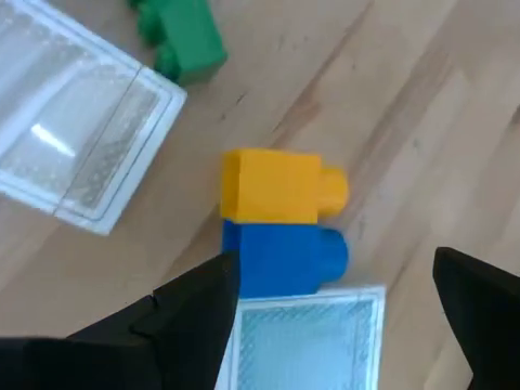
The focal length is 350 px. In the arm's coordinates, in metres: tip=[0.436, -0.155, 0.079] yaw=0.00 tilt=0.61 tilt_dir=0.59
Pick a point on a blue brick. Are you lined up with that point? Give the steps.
Blue brick: pixel (294, 255)
Going straight down, the gripper lands at: (273, 241)
Gap right in the image ≈ 0.010 m
Gap up in the image ≈ -0.006 m
Image right, in the arm's axes = (cos(yaw), sin(yaw)) = (cos(0.00), sin(0.00)) = (1.000, 0.000)
Image up, in the arm's axes = (-sin(yaw), cos(yaw)) = (0.000, 1.000)
Move = gap right × image right + gap up × image up = 0.010 × (1.000, 0.000) + (-0.006) × (0.000, 1.000) = (0.010, -0.006) m
Goal = tip + move = (0.436, -0.155) + (0.010, -0.006) = (0.446, -0.161) m
Length of the move = √(0.010² + (-0.006)²) = 0.012 m
Lined up (within 0.02 m)? 0.012 < 0.02, so yes
